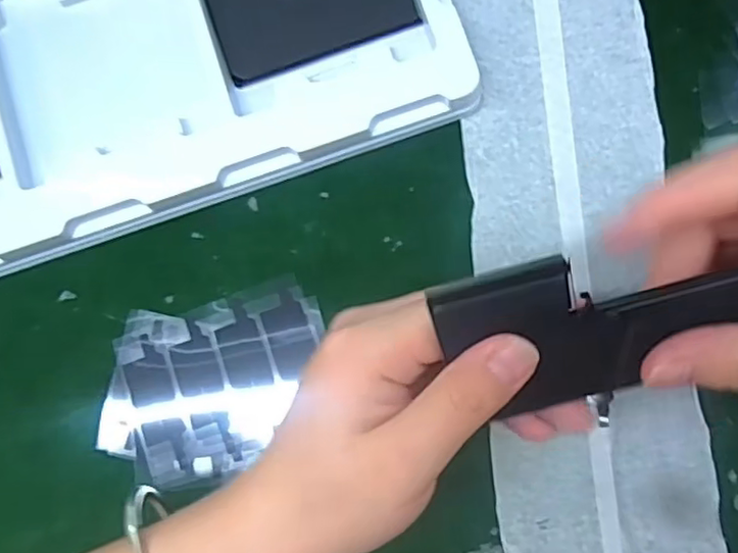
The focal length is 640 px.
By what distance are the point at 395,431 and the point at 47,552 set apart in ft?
0.638

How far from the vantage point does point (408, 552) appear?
0.268 m

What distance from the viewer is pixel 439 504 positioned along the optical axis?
268 millimetres

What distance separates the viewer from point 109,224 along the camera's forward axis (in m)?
0.291

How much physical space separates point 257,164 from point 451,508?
0.564 feet

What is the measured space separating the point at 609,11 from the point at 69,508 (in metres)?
0.332

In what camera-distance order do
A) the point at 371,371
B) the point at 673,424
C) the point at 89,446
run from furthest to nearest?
the point at 89,446 → the point at 673,424 → the point at 371,371

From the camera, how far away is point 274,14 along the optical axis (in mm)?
303

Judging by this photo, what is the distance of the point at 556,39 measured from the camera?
29.6 centimetres

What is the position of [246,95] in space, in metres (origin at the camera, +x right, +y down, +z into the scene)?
(-0.054, -0.081, 0.294)

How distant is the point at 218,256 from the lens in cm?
29.8

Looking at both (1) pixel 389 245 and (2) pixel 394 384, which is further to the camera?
(1) pixel 389 245

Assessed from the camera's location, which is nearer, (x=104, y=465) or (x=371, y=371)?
(x=371, y=371)

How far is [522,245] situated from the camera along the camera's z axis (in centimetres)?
28.3

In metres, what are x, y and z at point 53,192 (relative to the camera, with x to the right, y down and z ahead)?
(-0.139, -0.037, 0.295)

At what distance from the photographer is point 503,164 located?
0.291 meters

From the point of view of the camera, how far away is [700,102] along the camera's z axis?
0.932 ft

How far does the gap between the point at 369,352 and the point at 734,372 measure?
10.5 cm

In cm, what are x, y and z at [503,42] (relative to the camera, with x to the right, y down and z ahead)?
(6.4, -11.0, 30.0)

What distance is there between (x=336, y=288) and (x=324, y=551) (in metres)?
0.124

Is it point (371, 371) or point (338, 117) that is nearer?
point (371, 371)

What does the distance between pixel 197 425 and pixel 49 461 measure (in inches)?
2.71

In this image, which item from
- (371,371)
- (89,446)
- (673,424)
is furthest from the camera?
(89,446)
